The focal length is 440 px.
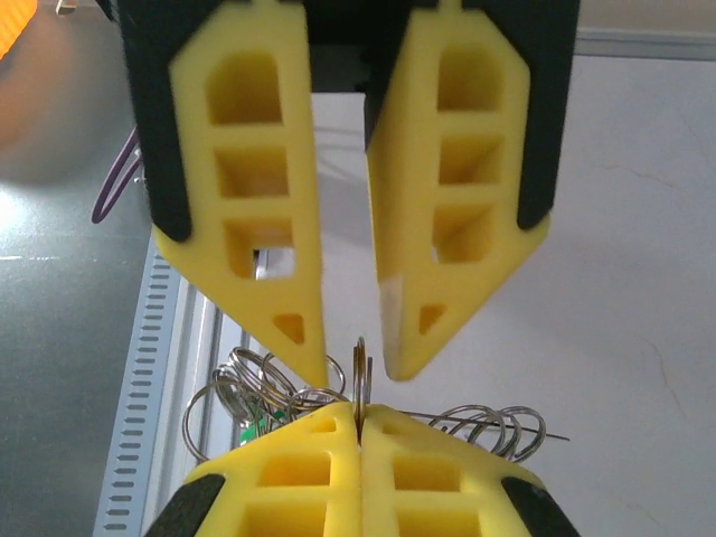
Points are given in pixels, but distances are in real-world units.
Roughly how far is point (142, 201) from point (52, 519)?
1.018ft

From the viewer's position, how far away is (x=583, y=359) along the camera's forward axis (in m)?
0.447

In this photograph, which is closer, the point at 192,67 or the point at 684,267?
the point at 192,67

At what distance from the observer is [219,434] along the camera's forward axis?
15.83 inches

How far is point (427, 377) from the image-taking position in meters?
0.433

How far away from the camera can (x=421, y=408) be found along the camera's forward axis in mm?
422

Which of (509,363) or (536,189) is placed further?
(509,363)

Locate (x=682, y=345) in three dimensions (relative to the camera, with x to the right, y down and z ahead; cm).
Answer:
(34.5, 8.1, 45.9)

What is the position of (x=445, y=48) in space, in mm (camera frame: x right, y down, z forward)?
(14, -33, 66)

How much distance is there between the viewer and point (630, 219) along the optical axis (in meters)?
0.510

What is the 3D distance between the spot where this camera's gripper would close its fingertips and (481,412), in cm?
36.1

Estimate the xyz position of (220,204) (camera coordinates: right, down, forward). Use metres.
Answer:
(-0.021, -0.010, 0.068)

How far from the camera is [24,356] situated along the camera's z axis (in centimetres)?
41.9

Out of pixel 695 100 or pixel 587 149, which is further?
pixel 695 100

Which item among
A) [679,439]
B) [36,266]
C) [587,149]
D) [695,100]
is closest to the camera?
[679,439]

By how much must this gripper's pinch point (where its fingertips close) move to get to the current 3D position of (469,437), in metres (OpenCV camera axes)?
(0.104, 0.124, 0.314)

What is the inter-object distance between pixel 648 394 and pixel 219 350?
430mm

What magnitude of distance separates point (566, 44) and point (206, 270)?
67 millimetres

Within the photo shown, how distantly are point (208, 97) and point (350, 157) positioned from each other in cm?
46.9

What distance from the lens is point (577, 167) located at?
0.533 meters

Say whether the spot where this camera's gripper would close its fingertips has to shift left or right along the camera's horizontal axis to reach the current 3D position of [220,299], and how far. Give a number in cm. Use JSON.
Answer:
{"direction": "left", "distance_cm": 2.3}

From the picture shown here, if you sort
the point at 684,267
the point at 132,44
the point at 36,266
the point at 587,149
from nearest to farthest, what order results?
the point at 132,44 < the point at 36,266 < the point at 684,267 < the point at 587,149

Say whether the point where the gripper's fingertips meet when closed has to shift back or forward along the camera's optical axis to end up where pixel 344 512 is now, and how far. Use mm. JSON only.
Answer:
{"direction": "back", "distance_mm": 38}

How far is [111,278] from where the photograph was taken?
45.1cm

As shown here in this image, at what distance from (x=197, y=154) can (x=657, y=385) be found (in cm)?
51.8

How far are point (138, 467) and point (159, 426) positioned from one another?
1.45 inches

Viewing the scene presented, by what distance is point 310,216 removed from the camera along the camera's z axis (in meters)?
0.070
